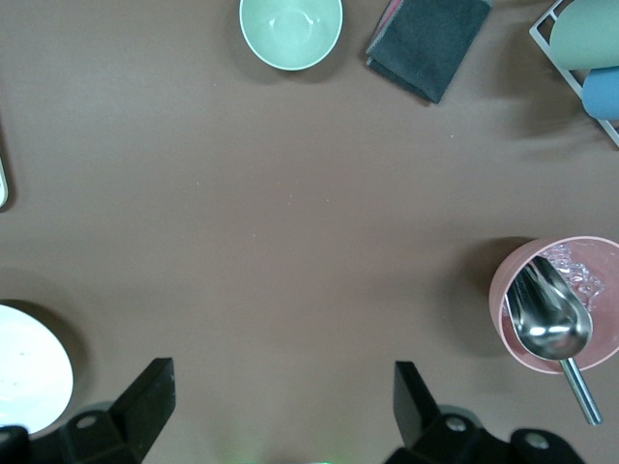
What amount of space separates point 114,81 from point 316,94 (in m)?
0.267

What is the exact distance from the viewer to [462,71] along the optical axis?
0.498 meters

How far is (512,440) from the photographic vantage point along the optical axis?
0.320 feet

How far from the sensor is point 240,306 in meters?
0.569

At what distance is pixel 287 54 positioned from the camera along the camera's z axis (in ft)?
1.545

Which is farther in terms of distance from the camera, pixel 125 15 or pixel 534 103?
pixel 534 103

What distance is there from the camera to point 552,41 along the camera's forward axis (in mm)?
444

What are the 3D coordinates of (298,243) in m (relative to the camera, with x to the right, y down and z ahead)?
(-0.020, 0.014, 0.548)

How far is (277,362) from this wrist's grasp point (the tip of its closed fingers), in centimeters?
45.5

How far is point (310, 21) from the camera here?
0.464 metres

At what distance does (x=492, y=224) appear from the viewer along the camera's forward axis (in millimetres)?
550

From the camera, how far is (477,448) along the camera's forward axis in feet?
0.319

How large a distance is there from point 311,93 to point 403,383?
0.442 metres

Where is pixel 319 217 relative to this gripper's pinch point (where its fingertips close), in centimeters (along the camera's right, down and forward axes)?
(2.2, -8.2, 37.6)

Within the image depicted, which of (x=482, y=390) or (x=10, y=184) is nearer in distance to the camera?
(x=10, y=184)

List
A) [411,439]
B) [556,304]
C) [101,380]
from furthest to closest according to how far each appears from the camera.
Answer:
[101,380] → [556,304] → [411,439]

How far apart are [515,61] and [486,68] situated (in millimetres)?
40

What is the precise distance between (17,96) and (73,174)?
0.118 metres

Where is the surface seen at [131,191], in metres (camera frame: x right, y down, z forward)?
(-0.254, -0.059, 0.523)

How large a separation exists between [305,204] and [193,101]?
20.3 cm

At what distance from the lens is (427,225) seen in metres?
0.547

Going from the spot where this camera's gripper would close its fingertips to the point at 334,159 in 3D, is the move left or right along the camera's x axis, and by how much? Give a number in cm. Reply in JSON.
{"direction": "right", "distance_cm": 4.2}

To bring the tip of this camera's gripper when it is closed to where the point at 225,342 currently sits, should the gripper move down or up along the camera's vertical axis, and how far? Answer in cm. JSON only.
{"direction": "down", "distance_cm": 11.1}

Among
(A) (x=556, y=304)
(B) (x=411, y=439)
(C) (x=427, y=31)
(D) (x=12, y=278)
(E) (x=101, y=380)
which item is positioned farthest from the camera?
(E) (x=101, y=380)

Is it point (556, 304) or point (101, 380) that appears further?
point (101, 380)

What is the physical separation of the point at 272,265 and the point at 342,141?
0.672 ft

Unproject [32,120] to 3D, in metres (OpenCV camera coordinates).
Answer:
(-0.375, -0.152, 0.498)
